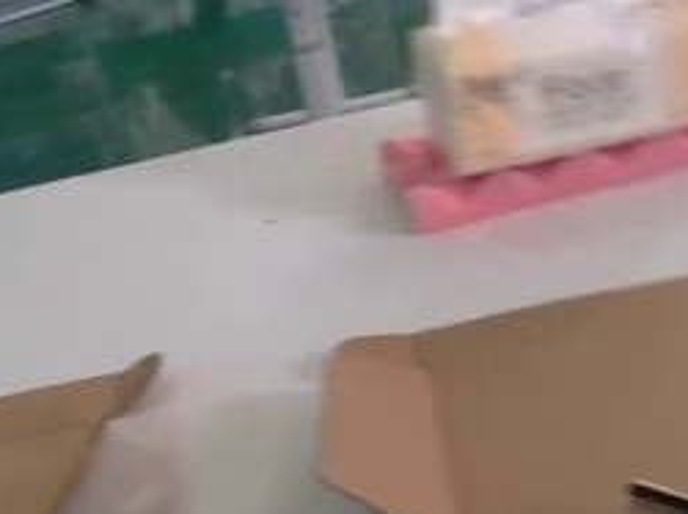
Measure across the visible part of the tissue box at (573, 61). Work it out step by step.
Actual size ≈ 8.1 cm
Endpoints: (561, 3), (591, 146)
Size in the image = sqrt((591 - 561)^2 + (146 - 3)^2) = 146 px
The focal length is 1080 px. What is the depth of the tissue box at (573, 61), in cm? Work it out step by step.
Depth = focal length * actual size / size in the image = 1080 * 8.1 / 146 = 59.9 cm
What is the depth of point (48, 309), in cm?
67.1
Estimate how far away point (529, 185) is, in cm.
62.7
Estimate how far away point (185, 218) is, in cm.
74.7
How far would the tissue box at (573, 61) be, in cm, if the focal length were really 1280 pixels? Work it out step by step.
Depth = focal length * actual size / size in the image = 1280 * 8.1 / 146 = 71.0 cm
